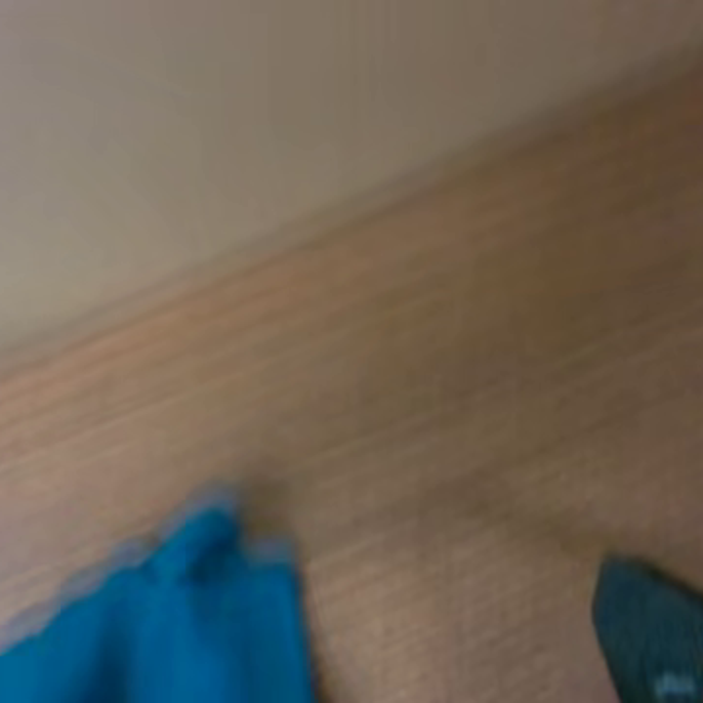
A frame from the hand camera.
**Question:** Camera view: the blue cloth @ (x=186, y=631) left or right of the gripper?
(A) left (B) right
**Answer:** A

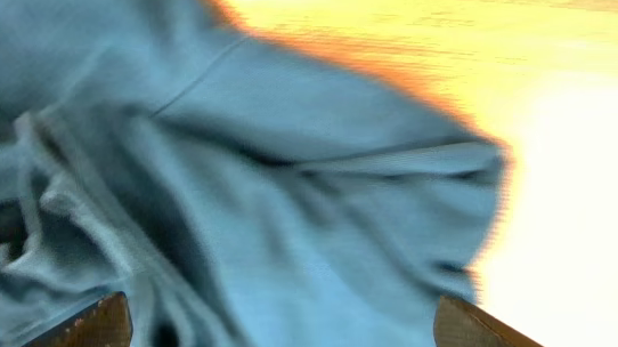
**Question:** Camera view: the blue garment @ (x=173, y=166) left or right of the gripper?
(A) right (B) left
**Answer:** B

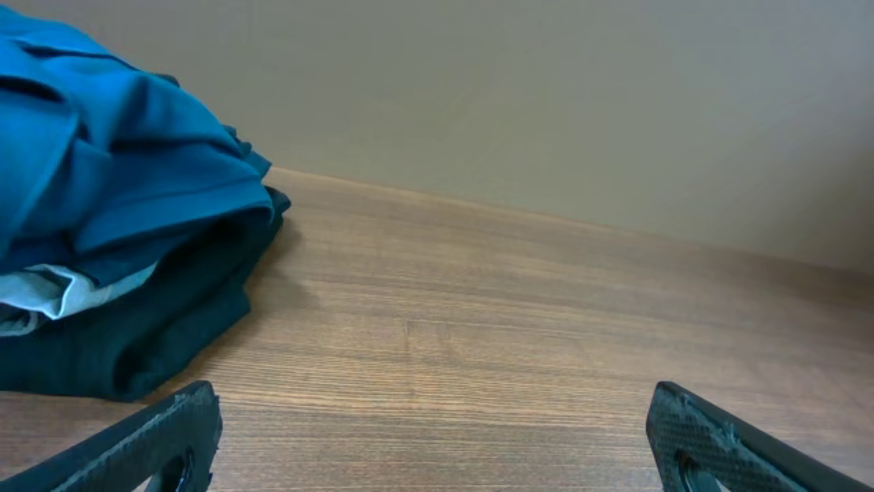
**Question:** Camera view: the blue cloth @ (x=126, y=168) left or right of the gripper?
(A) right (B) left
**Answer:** B

